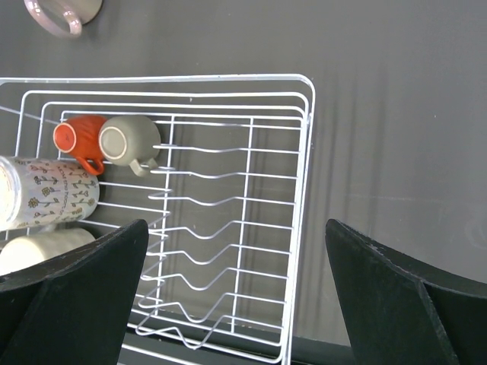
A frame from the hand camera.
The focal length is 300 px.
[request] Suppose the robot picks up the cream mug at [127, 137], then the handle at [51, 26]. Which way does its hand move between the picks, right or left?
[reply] left
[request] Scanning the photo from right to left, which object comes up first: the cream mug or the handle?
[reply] the cream mug
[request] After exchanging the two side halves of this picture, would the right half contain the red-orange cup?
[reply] yes
